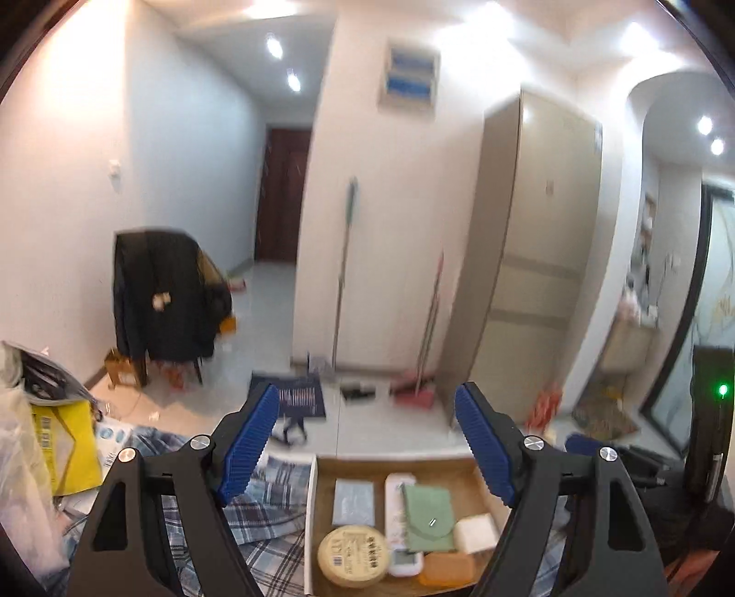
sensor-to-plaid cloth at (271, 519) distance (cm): 24.2
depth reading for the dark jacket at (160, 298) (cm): 104.0
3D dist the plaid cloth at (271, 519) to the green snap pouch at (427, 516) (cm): 18.0
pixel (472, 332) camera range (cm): 133.0
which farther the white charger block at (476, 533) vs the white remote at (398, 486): white remote
